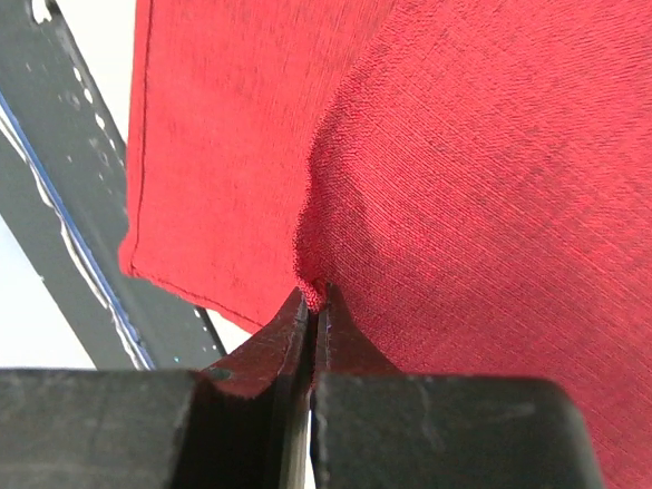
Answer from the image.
* **lens-to-point at (544, 129) distance:** 14.5 centimeters.
* **the point at (356, 332) depth value:** 10.0 centimeters.
* **lens-to-point at (567, 353) distance:** 16.5 centimeters.
* **the point at (552, 89) depth (from camera):** 14.0 centimeters.
* **the point at (36, 140) camera range:** 25.2 centimeters.
